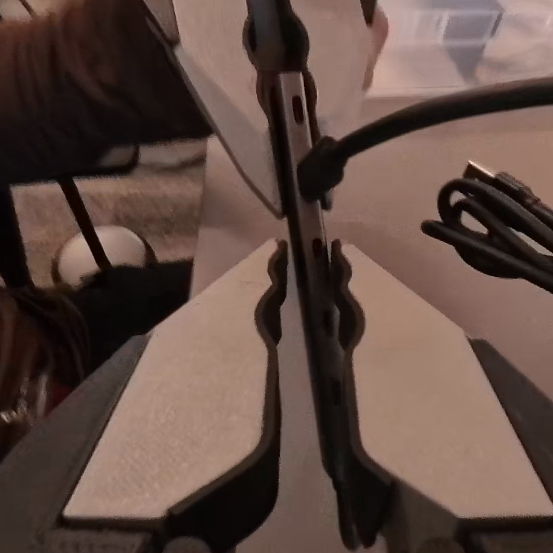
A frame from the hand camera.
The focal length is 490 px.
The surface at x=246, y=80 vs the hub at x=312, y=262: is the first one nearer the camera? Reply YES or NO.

NO.

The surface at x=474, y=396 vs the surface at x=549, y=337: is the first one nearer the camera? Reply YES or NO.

YES.

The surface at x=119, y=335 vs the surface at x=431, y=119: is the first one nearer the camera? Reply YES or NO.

NO.

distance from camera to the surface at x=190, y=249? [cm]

130.4 centimeters.

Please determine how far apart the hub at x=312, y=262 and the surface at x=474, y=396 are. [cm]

6.5 centimeters.

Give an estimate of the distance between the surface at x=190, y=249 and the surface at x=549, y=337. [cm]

108.9 centimeters.

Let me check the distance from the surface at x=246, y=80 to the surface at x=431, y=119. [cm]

7.5 centimeters.

